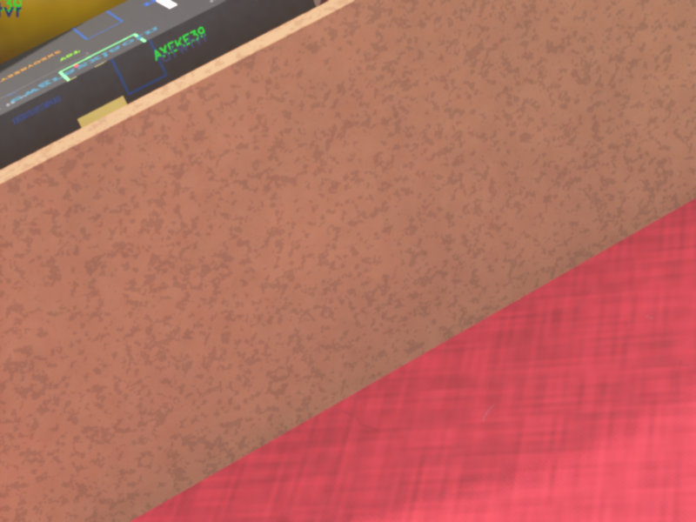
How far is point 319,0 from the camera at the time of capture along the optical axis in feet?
1.811

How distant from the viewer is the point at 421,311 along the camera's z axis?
1.513 ft

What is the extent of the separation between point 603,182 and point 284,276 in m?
0.107

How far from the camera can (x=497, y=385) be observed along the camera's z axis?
0.449 metres

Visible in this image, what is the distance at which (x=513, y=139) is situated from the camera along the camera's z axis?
17.55 inches

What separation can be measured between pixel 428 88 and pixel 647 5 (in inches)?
2.88

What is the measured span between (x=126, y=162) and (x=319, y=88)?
5.6 centimetres

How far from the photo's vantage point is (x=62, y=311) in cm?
40.7

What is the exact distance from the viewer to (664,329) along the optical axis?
446 mm

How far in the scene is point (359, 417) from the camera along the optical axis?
45.6cm

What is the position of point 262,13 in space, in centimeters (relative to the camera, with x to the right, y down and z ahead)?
(-2.5, -7.3, 44.8)

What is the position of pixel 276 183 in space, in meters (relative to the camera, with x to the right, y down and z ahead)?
(-0.020, -0.021, 0.418)

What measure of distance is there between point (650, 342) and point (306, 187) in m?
0.111

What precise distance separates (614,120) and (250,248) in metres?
0.120

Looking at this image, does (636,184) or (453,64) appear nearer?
(453,64)

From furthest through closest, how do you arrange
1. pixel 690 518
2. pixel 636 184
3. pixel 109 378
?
pixel 636 184
pixel 109 378
pixel 690 518

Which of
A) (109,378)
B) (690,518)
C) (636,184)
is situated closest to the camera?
(690,518)

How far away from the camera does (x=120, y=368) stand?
1.391ft

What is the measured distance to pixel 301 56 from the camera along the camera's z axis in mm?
402

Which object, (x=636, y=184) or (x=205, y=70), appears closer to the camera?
(x=205, y=70)

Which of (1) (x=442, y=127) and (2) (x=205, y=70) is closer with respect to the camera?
(2) (x=205, y=70)

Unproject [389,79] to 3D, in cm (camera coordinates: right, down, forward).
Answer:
(1.1, -5.0, 41.8)

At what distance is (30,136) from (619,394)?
184 millimetres
